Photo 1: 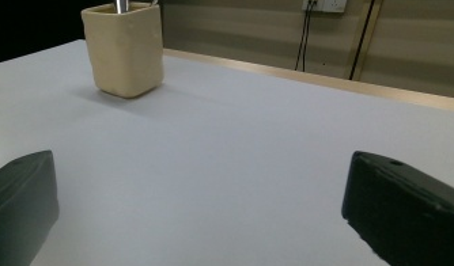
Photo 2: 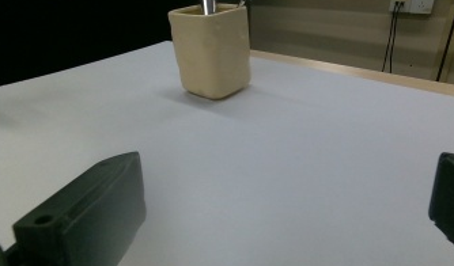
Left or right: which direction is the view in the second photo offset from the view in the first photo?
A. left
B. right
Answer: A
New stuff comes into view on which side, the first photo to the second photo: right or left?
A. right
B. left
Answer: B
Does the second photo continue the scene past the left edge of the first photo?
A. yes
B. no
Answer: A
